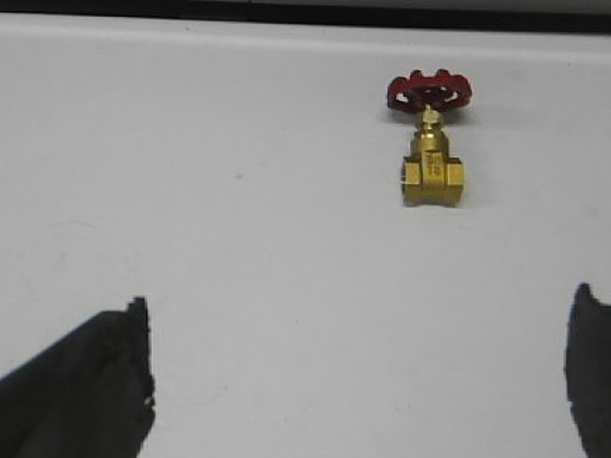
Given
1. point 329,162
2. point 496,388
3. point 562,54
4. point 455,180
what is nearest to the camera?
point 496,388

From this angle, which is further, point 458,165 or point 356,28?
point 356,28

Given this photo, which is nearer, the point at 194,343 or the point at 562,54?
the point at 194,343

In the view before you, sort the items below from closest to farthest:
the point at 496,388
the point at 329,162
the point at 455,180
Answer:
the point at 496,388
the point at 455,180
the point at 329,162

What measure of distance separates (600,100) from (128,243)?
0.31 metres

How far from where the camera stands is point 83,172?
0.42m

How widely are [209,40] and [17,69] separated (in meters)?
0.12

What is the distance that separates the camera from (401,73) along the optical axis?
0.45 metres

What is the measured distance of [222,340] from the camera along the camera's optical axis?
377mm

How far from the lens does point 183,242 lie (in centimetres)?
40.2

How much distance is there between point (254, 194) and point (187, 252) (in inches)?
2.05

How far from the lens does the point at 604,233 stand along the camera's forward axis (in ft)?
1.32

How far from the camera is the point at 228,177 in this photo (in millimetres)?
419

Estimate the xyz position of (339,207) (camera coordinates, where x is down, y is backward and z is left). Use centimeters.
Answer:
(-1.3, -41.1, -2.0)

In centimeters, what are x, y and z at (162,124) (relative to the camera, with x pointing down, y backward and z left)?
(-6.6, -43.6, 8.9)

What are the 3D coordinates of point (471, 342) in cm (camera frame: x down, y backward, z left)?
(6.2, -37.4, -9.0)

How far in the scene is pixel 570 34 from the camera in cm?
46.7

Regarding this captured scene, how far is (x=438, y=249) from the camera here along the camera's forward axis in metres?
0.40

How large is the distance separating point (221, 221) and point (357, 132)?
0.337ft

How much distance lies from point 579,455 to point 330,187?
19.8 centimetres

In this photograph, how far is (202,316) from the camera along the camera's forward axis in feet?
1.25

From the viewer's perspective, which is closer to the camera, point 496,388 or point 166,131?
point 496,388

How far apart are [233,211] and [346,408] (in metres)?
0.13
